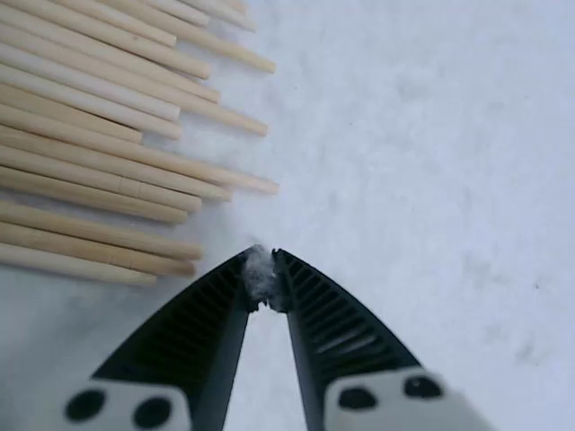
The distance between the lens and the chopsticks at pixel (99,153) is 5 in.
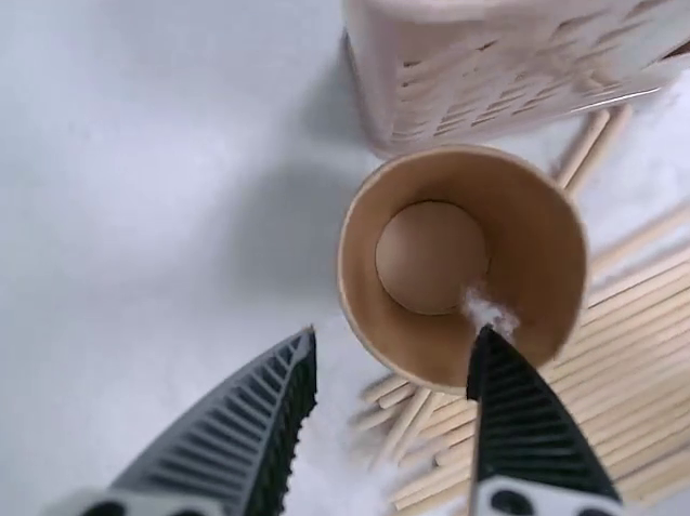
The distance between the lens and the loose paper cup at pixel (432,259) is 9 in.
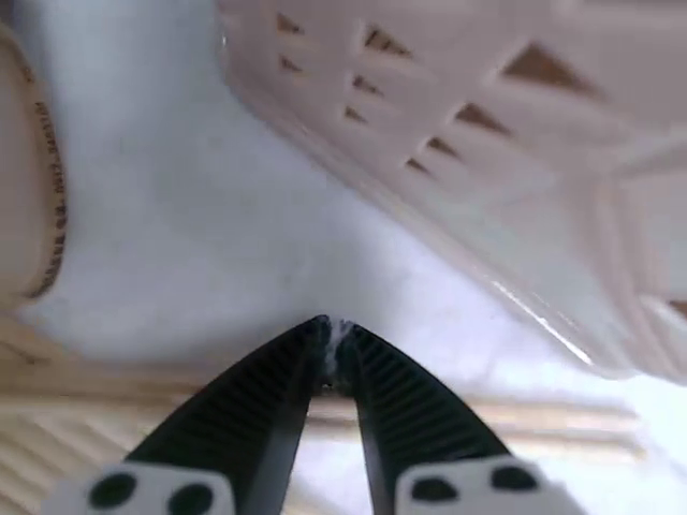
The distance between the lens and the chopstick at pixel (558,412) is 5 in.
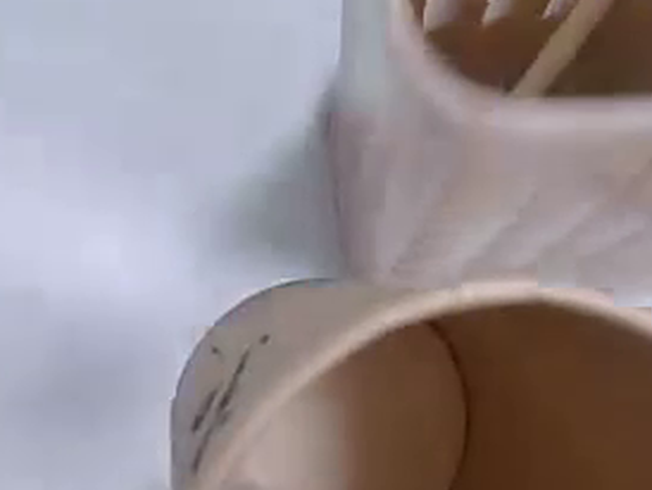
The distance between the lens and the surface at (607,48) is 12 in.
